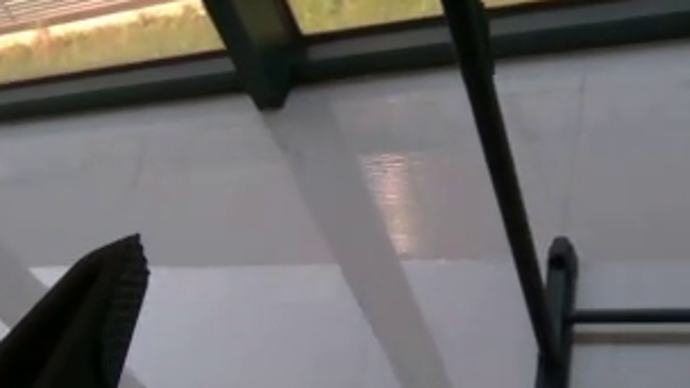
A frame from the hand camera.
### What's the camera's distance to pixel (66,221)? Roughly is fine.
119 centimetres

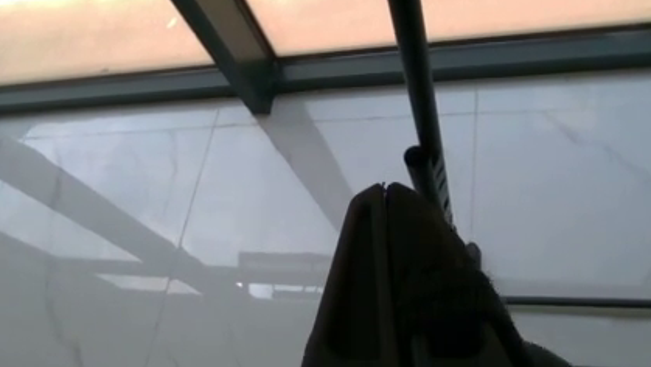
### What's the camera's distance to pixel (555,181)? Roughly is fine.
115 centimetres

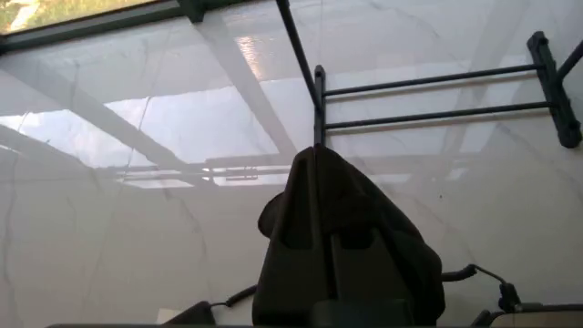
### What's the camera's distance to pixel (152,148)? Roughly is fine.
117 centimetres

